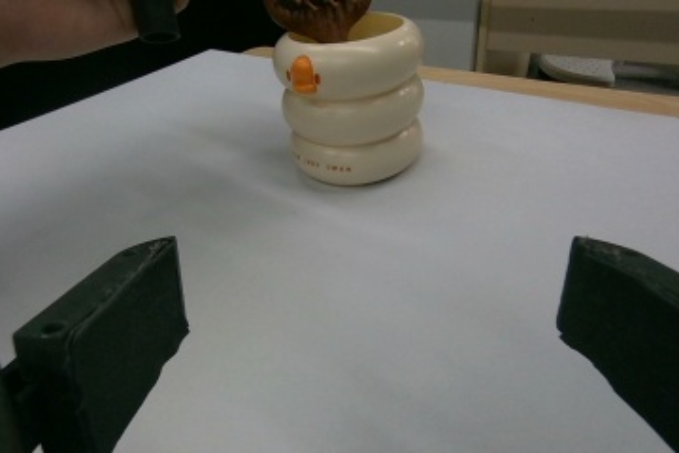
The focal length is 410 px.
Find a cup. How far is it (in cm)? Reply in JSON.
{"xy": [353, 104], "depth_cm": 26.3}
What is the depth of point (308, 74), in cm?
24.7
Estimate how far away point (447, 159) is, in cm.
31.9
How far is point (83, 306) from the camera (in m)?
0.06
